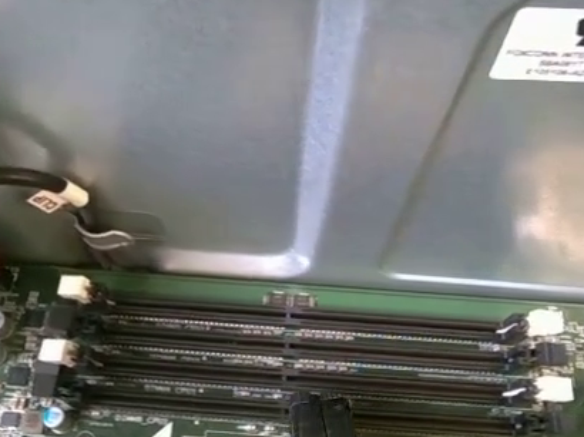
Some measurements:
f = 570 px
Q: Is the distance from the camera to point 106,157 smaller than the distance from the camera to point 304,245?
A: yes
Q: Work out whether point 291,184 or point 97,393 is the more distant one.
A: point 97,393
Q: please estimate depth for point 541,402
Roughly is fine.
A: approx. 162 millimeters
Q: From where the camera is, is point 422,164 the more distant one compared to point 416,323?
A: no
